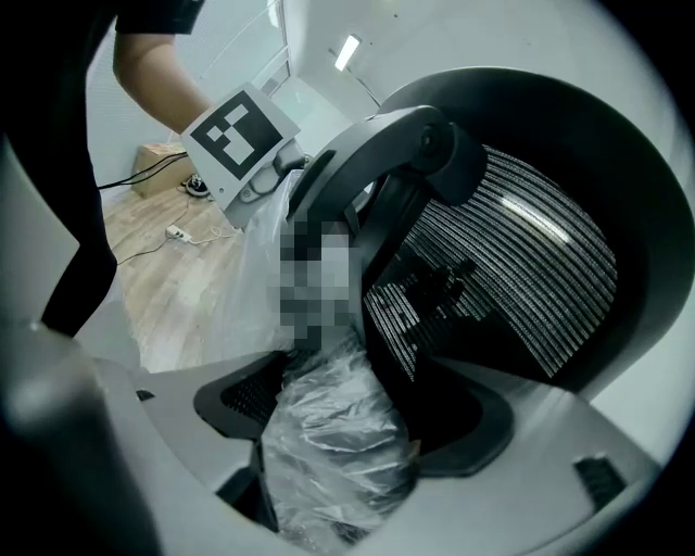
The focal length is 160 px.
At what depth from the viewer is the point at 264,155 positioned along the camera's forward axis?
0.107 m

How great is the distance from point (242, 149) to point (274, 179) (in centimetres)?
3.7

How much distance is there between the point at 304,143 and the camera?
351.7cm

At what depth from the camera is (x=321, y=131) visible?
3430mm

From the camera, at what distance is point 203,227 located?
4.339ft

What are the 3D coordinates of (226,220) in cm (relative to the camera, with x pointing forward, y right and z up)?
(166.3, -146.3, 65.0)

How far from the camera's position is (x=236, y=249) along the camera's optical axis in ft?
4.935

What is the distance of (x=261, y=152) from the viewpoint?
0.342 feet

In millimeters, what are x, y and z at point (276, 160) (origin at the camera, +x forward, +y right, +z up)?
(117, -61, 98)

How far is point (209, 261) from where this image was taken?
116.3 cm

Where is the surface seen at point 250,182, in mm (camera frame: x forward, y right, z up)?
(120, -85, 80)

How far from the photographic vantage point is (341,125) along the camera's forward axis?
11.214 feet

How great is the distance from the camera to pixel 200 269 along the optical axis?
3.437 ft
